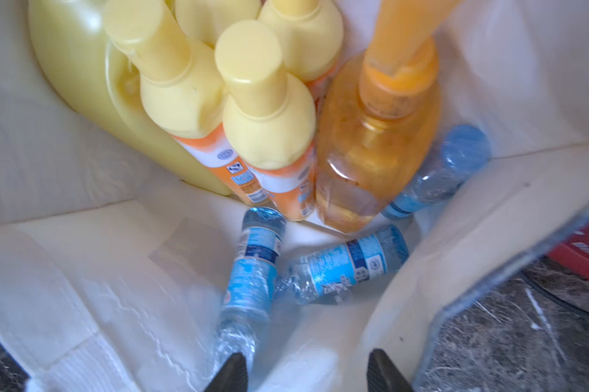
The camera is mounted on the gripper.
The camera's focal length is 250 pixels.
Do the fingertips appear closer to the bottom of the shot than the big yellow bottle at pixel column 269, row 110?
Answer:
yes
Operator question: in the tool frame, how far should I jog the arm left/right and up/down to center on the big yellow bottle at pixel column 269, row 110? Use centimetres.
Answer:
left 1.8 cm / up 7.9 cm
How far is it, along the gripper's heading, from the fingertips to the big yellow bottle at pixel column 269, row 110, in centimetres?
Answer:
6.2 cm
